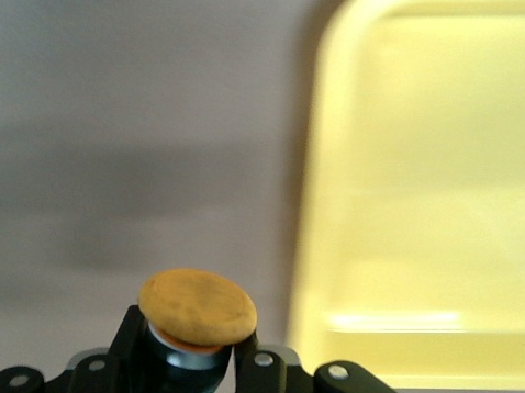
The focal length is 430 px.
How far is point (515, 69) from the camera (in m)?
0.204
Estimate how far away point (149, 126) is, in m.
0.226
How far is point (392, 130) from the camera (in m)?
0.221
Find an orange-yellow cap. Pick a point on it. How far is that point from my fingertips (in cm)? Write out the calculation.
Where the fingertips would meet: at (189, 326), depth ≈ 16.4 cm
Orange-yellow cap: at (196, 305), depth ≈ 12.7 cm
Forward = object depth − fingertip depth = 12.7 − 16.4 = -3.7 cm
Right of the fingertips ≈ 0.4 cm
Down from the fingertips ≈ -2.0 cm
Distance = √(forward² + right² + down²) = √((-3.7)² + 0.4² + (-2.0)²) = 4.2 cm
